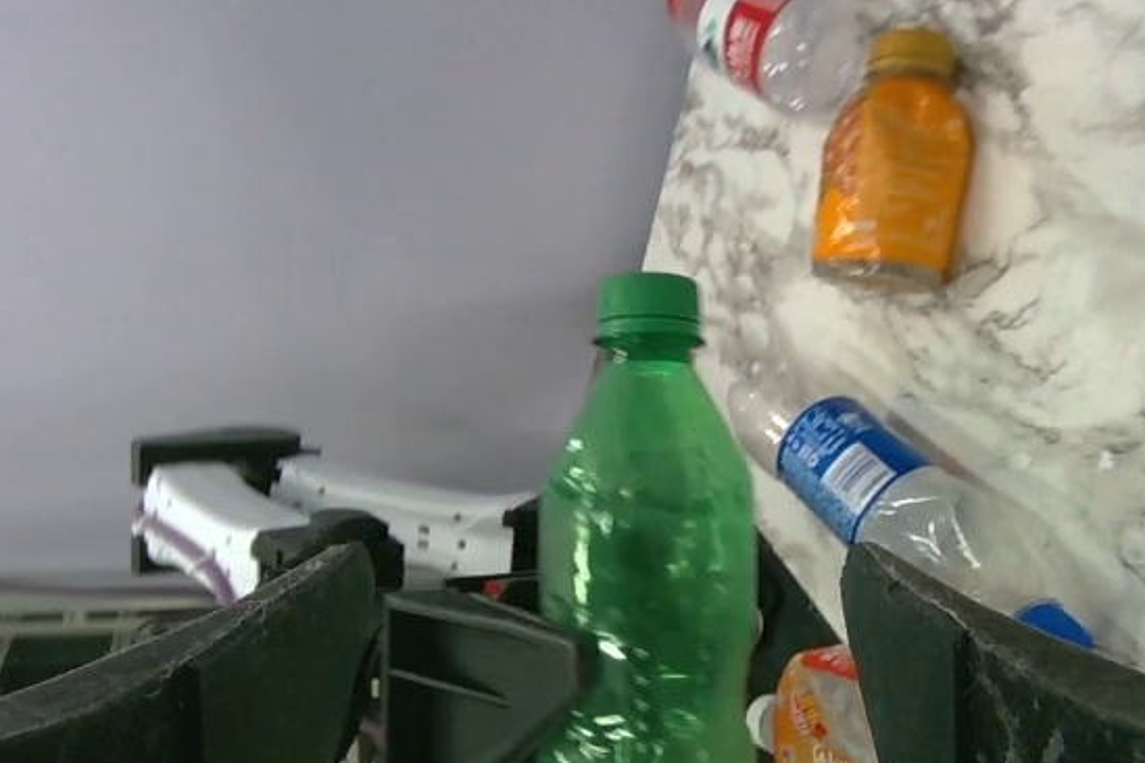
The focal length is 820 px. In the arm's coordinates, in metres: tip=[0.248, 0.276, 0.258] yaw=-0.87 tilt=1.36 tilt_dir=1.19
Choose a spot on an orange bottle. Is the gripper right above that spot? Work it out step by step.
Orange bottle: at (895, 163)
Spot straight below the gripper: right of the picture
Offset right in the picture ≈ -0.123 m
Offset up in the picture ≈ 0.183 m
Picture right, in the arm's axes = (cos(yaw), sin(yaw)) = (cos(-0.87), sin(-0.87)) = (0.645, -0.764)
Picture up, in the arm's axes = (-sin(yaw), cos(yaw)) = (0.764, 0.645)
Move = offset right × picture right + offset up × picture up = -0.123 × (0.645, -0.764) + 0.183 × (0.764, 0.645) = (0.060, 0.212) m
Goal = tip + move = (0.248, 0.276) + (0.060, 0.212) = (0.308, 0.488) m
Length of the move = √(0.060² + 0.212²) = 0.220 m
Lined up (within 0.02 m)? 0.220 ≥ 0.02, so no
